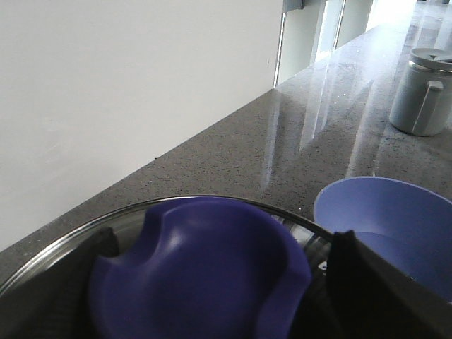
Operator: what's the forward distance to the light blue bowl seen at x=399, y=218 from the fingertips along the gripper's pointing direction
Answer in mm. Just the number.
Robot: 218
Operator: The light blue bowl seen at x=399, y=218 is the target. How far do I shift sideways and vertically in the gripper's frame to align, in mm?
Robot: 182 right / 117 down
